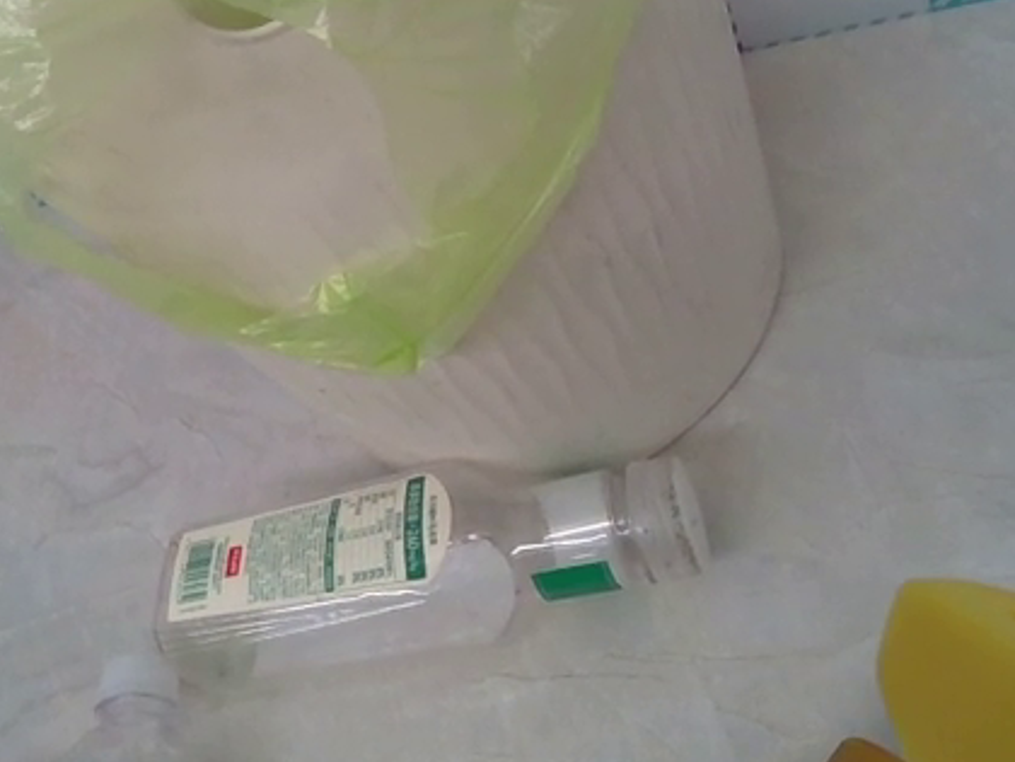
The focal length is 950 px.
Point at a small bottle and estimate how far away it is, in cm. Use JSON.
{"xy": [387, 569], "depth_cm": 32.7}
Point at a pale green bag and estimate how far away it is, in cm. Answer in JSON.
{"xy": [252, 20], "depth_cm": 20.4}
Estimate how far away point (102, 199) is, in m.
0.23
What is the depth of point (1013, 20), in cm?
41.1
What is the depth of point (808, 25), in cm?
47.5
